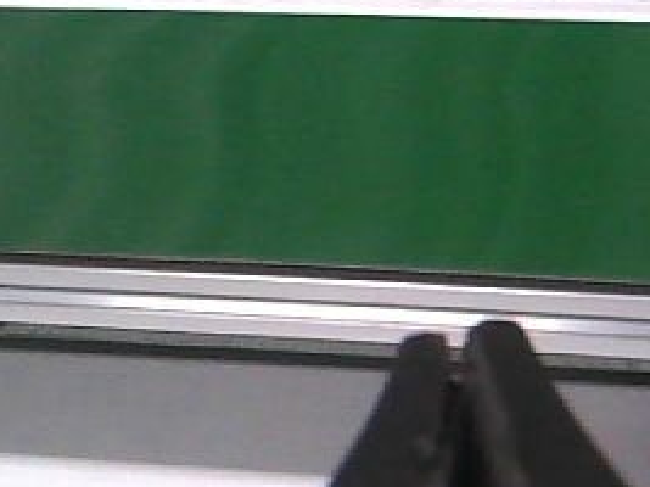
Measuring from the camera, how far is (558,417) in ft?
0.31

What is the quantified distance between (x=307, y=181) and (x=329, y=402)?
72 mm

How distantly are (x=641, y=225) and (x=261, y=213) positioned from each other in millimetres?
102

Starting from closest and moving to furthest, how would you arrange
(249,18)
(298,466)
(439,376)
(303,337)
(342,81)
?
(439,376) → (303,337) → (298,466) → (342,81) → (249,18)

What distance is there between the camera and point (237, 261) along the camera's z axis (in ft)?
1.03

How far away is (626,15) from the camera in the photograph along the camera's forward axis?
56.9 cm

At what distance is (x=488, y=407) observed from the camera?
0.316 feet

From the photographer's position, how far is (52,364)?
1.306 ft

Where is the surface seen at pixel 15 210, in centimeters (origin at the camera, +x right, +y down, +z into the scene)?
(-8.4, -1.0, 34.3)

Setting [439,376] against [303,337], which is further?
[303,337]

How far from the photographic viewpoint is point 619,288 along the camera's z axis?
11.46 inches

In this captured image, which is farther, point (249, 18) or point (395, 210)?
point (249, 18)

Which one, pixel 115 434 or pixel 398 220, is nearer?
pixel 398 220

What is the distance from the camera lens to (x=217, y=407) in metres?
0.37

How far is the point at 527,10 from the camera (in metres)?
0.58

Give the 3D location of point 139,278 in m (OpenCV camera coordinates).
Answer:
(-0.047, 0.008, 0.319)

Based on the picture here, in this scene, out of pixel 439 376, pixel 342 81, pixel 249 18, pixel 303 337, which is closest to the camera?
pixel 439 376

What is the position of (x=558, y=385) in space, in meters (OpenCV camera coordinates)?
(0.071, 0.043, 0.366)

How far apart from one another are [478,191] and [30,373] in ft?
0.52

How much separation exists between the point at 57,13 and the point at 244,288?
18.3cm

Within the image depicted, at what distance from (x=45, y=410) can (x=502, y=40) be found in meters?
0.19

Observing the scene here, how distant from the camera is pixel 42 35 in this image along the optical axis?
0.43 meters

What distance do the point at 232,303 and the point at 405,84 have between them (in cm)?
10.4
